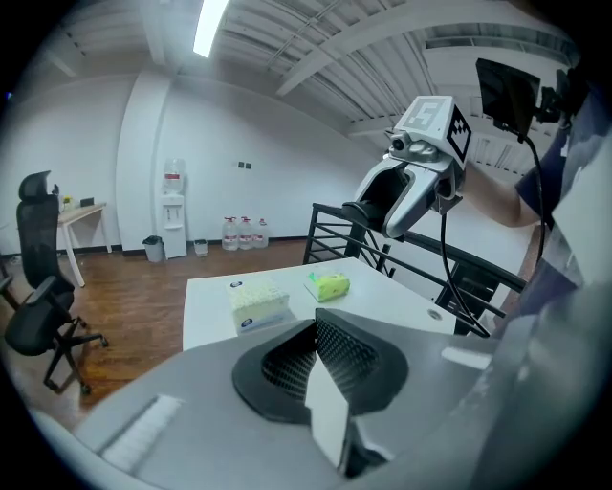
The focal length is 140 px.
In camera coordinates, the spot at pixel (370, 154) has a depth of 3.6 m.
The spot at pixel (194, 167) has a depth from the camera of 1.6 m.
Of the spot at pixel (389, 183) and the spot at pixel (255, 185), nearest the camera position is the spot at pixel (389, 183).
The camera sees the spot at pixel (292, 147) at a depth of 2.4 m.
The distance from the camera to the spot at pixel (389, 267) is 3.7 m.
The Euclidean distance from the spot at pixel (300, 205) to the spot at pixel (389, 267) measures 2.9 m.
The estimated depth of the spot at pixel (300, 205) from the camera is 2.9 m.
